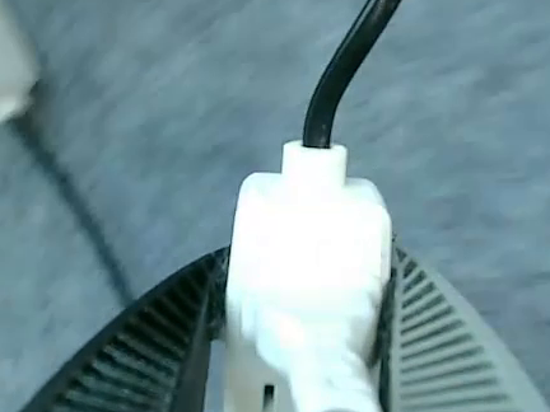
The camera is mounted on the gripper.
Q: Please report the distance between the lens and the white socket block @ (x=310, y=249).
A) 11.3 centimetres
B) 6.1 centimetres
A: A
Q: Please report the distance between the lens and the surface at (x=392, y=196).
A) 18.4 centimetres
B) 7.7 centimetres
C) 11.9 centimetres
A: A
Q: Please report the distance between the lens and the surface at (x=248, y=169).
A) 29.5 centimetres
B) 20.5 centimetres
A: B
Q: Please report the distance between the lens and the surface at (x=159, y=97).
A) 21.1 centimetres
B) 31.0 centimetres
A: A
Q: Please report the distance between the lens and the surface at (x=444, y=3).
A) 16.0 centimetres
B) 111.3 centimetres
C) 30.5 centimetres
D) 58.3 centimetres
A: A
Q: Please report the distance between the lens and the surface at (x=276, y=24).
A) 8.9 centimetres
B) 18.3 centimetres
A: B
